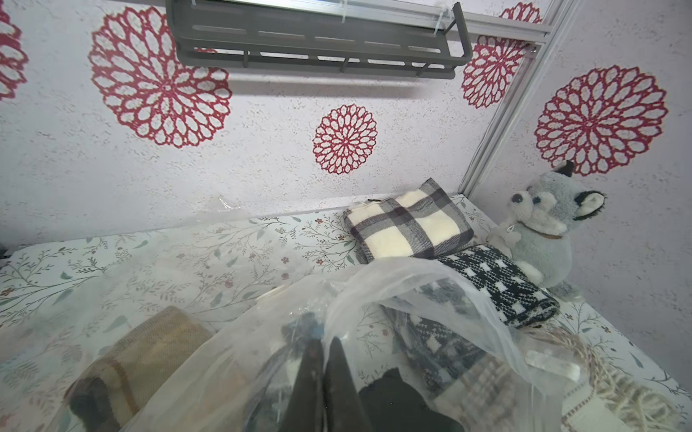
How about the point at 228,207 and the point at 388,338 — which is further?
the point at 228,207

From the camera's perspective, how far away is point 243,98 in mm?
472

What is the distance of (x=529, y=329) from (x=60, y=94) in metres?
0.832

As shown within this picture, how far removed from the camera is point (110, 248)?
487mm

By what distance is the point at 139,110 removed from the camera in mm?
434

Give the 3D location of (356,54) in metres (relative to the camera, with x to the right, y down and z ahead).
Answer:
(0.043, -0.243, 0.392)

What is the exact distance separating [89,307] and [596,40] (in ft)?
3.455

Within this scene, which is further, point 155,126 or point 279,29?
point 155,126

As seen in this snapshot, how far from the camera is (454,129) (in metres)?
0.667

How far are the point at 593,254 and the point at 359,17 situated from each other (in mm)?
679

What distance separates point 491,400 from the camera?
0.316m

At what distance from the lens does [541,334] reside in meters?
0.366

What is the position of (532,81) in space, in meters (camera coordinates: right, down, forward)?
(0.496, -0.302, 0.590)

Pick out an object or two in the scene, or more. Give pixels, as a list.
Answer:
- folded tan scarf (150, 347)
- bag (412, 284)

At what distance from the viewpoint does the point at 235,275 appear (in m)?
0.469

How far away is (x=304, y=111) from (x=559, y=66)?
589 millimetres

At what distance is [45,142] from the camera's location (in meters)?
0.414

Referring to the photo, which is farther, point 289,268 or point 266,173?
point 266,173
